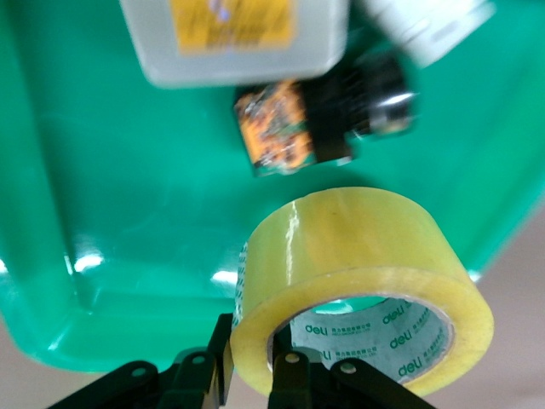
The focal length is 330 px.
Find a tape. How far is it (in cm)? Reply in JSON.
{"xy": [337, 247], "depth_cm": 11.8}
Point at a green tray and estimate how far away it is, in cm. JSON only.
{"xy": [133, 200], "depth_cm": 17.1}
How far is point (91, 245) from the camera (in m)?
0.19
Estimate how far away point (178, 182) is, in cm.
16.7
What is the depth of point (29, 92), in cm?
13.1
